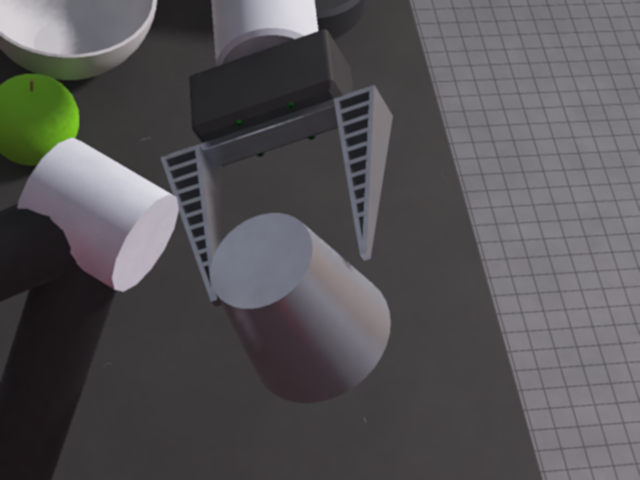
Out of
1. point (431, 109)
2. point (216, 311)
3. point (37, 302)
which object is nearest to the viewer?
point (37, 302)

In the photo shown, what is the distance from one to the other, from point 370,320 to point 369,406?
227 millimetres

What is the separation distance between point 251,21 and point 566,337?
1.312m

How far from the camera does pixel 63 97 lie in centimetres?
125.9

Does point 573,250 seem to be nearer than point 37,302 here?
No

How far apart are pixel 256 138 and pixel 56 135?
0.258 meters

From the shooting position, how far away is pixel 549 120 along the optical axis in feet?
8.321

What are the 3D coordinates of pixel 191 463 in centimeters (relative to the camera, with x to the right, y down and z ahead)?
(-8.5, 14.7, 114.4)

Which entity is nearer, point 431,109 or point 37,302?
point 37,302

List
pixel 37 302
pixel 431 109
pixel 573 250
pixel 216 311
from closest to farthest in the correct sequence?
1. pixel 37 302
2. pixel 216 311
3. pixel 431 109
4. pixel 573 250

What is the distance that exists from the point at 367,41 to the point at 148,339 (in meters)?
0.348

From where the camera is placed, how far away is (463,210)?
4.295 feet

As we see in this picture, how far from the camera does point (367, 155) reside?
995mm

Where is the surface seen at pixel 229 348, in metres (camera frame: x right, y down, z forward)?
(-0.063, 0.075, 1.205)

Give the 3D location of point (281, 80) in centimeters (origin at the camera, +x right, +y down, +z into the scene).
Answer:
(-2.3, -9.5, 103.8)

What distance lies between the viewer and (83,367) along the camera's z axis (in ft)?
3.089

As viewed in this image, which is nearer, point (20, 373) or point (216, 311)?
point (20, 373)

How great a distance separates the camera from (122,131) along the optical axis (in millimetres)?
1320

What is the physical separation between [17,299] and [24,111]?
0.137 meters

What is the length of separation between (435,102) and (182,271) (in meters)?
0.267

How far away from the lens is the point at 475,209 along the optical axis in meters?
2.412

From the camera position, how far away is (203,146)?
105.0cm

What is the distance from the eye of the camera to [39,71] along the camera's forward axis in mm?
1306
